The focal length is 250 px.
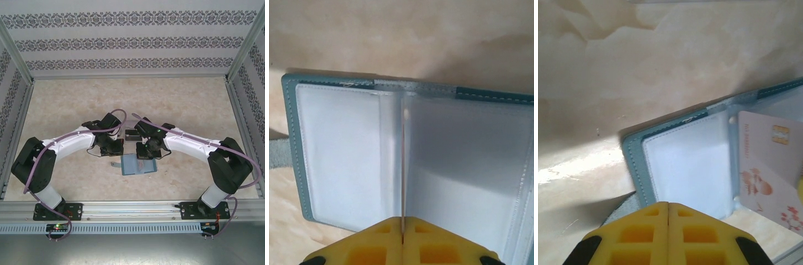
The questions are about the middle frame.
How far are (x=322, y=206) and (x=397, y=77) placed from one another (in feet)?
0.337

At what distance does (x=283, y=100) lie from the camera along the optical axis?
0.499 ft

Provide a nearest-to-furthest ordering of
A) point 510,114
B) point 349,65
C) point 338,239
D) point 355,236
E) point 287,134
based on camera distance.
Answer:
1. point 355,236
2. point 510,114
3. point 349,65
4. point 287,134
5. point 338,239

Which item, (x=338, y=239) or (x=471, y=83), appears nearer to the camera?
(x=471, y=83)

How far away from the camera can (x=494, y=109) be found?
0.367ft

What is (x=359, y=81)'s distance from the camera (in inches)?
4.97

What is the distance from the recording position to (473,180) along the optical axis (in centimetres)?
12.6

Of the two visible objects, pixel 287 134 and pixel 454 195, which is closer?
pixel 454 195

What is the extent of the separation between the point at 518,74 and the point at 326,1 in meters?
0.099

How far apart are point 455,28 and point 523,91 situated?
0.041 meters

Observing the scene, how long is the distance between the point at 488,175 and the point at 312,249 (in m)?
0.155

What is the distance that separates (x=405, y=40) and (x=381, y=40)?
0.012m

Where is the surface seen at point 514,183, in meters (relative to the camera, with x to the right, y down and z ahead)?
(0.056, 0.026, 0.121)

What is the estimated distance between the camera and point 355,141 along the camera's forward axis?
0.443ft

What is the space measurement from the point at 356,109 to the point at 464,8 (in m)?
0.069

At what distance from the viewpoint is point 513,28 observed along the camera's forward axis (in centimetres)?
10.2

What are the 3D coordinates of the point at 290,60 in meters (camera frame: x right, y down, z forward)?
(-0.064, -0.042, 0.141)

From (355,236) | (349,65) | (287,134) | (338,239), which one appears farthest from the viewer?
(338,239)

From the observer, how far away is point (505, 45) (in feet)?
0.345

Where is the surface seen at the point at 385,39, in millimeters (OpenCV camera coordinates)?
(-8, -45, 120)

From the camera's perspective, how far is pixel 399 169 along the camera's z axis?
0.447 ft

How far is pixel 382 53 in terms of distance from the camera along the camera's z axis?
12.3cm
